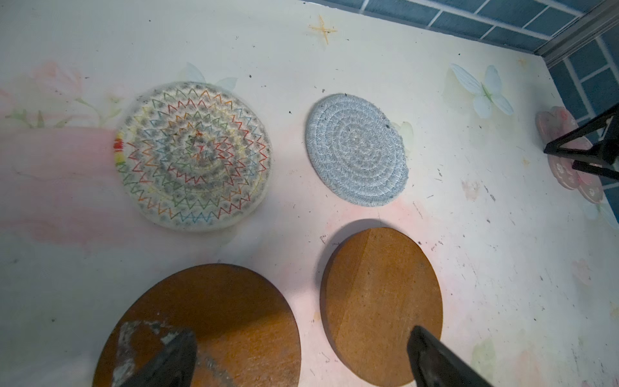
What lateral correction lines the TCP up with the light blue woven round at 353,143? 51 millimetres right.
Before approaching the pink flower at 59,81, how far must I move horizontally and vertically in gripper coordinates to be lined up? 157 millimetres left, 95 millimetres up.
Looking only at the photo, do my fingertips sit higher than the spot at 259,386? Yes.
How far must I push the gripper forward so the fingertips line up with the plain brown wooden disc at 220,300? 37 millimetres.
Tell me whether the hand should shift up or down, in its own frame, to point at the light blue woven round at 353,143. Up.
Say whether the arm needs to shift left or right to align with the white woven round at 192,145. Left.
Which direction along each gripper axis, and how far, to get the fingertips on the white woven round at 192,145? 77 millimetres left, 56 millimetres up, 98 millimetres forward.
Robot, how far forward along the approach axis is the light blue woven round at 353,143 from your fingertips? 148 millimetres.
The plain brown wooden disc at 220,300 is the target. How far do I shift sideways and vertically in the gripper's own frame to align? 50 millimetres left, 20 millimetres down.
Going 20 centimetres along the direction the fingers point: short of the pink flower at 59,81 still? No.
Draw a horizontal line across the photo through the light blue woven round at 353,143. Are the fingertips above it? No.
